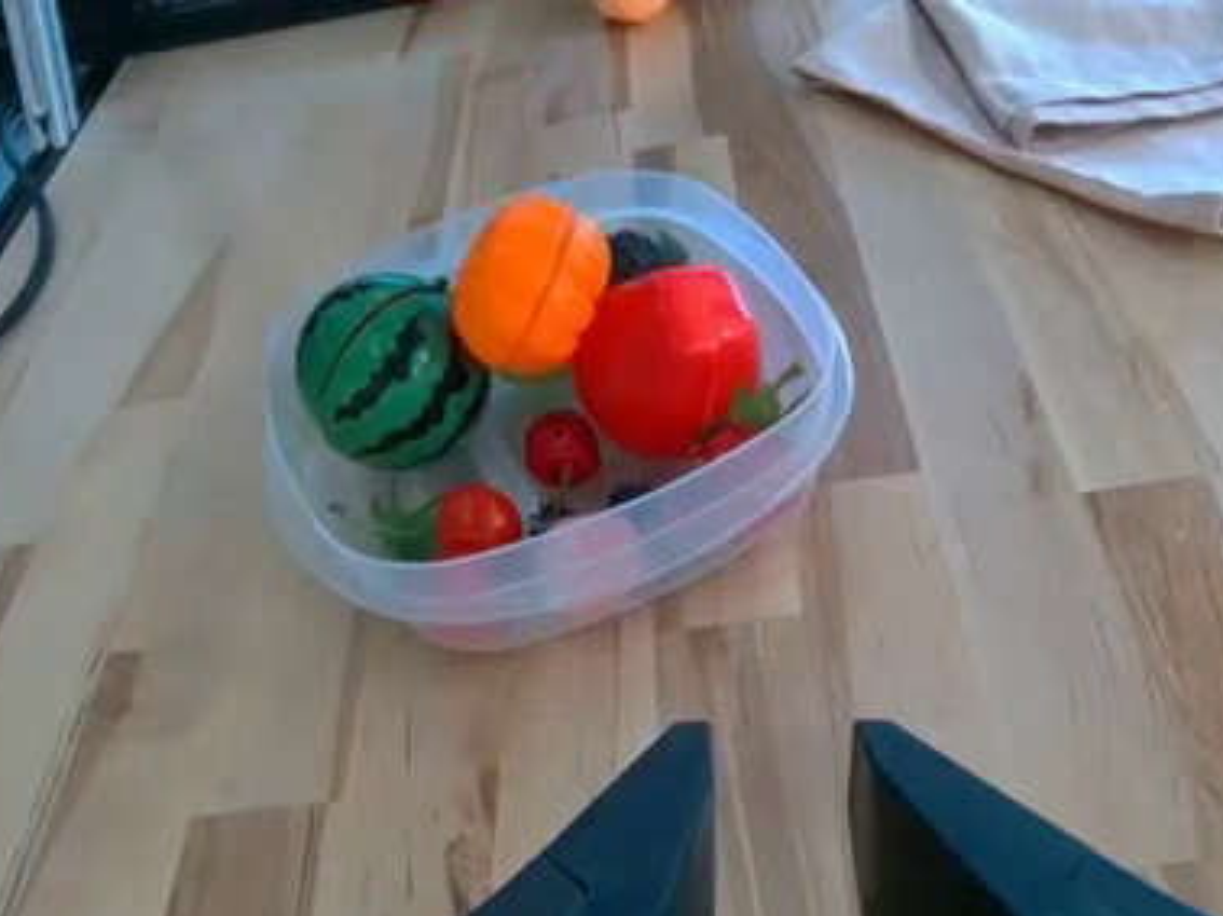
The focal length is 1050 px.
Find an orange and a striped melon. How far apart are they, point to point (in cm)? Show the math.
Orange: at (532, 279), depth ≈ 29.2 cm
Striped melon: at (380, 364), depth ≈ 30.2 cm
Difference in the image plane ≈ 5.0 cm
Depth difference = 30.2 − 29.2 = 1.0 cm
Total distance = √(difference in the image plane² + depth difference²) = √(5.0² + 1.0²) = 5.1 cm
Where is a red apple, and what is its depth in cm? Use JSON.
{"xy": [668, 351], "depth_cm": 29.4}
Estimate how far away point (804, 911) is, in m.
0.241
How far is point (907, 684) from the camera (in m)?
0.276
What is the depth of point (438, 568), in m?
0.267
